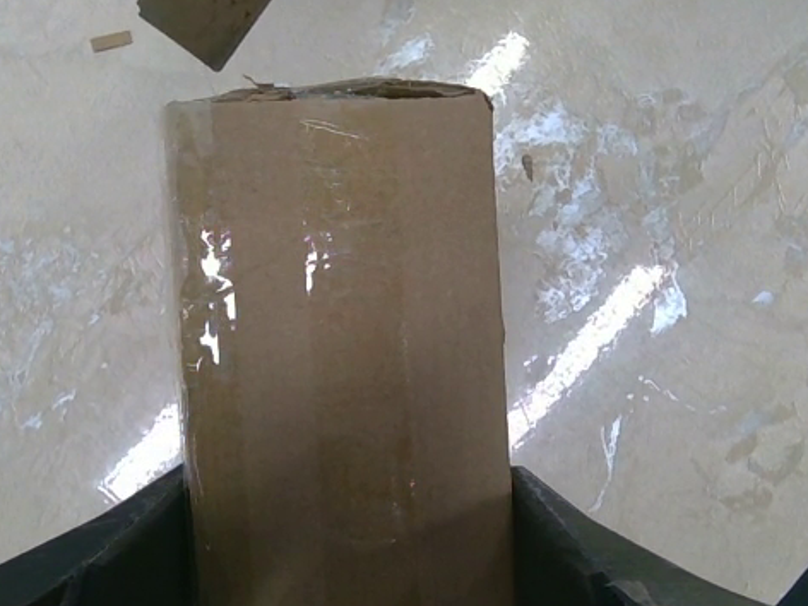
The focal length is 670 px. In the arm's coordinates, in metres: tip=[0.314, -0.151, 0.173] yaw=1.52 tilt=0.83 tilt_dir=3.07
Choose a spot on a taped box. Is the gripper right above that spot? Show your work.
Taped box: at (339, 379)
Spot straight below the gripper: (355, 476)
Offset right in the image ≈ -0.002 m
Offset up in the image ≈ 0.023 m
Image right, in the arm's axes = (cos(yaw), sin(yaw)) = (cos(1.52), sin(1.52)) = (0.051, 0.999)
Image up, in the arm's axes = (-sin(yaw), cos(yaw)) = (-0.999, 0.051)
Move = offset right × image right + offset up × image up = -0.002 × (0.051, 0.999) + 0.023 × (-0.999, 0.051) = (-0.023, -0.001) m
New position = tip + move = (0.314, -0.151) + (-0.023, -0.001) = (0.291, -0.152) m
Length of the move = √((-0.023)² + (-0.001)²) = 0.023 m
Lined up (within 0.02 m)? 0.023 ≥ 0.02, so no
